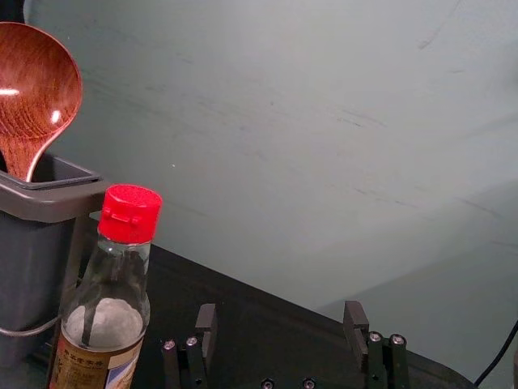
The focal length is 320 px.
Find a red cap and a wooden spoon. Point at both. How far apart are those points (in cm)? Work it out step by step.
Red cap: at (130, 212), depth: about 15.9 cm
Wooden spoon: at (40, 79), depth: about 19.7 cm
Gap across the image: about 10.8 cm
Depth gap = 19.7 - 15.9 = 3.8 cm
Straight-line distance = sqrt(gap across the image^2 + depth gap^2) = sqrt(10.8^2 + 3.8^2) = 11.4 cm
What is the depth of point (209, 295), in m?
0.394
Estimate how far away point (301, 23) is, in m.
0.634
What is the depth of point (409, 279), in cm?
70.8
